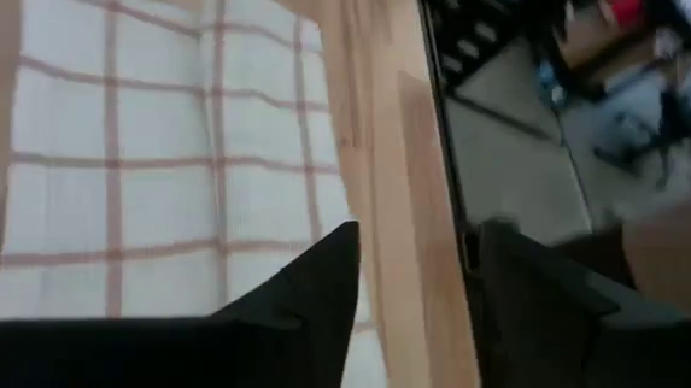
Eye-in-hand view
1. The towel at (x=157, y=160) closer than 0.39 metres to the fingertips?
a: Yes
b: No
a: Yes
